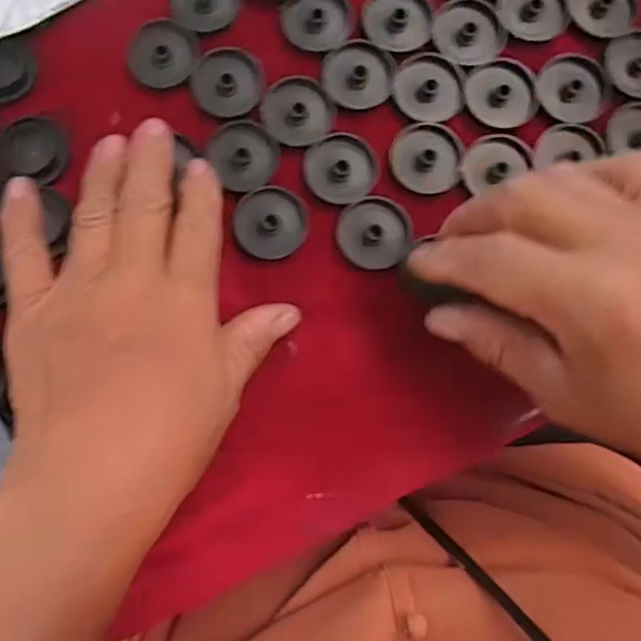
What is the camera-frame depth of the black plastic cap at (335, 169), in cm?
29.6
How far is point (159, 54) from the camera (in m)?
0.30
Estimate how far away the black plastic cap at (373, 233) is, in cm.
29.4
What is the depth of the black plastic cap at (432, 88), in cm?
30.0
